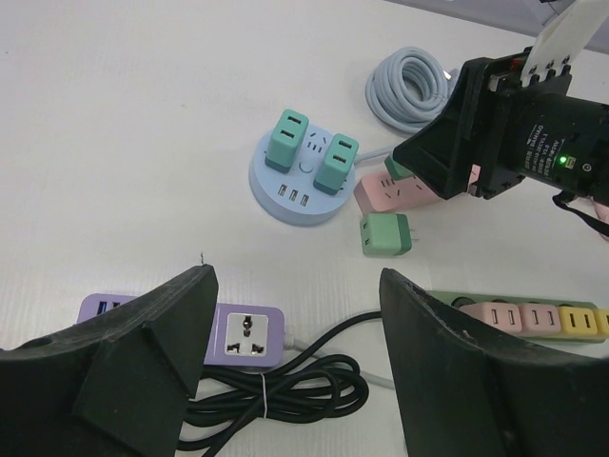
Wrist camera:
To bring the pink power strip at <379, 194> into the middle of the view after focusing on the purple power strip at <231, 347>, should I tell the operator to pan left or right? Right
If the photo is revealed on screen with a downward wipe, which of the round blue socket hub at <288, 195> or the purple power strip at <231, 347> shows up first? The round blue socket hub
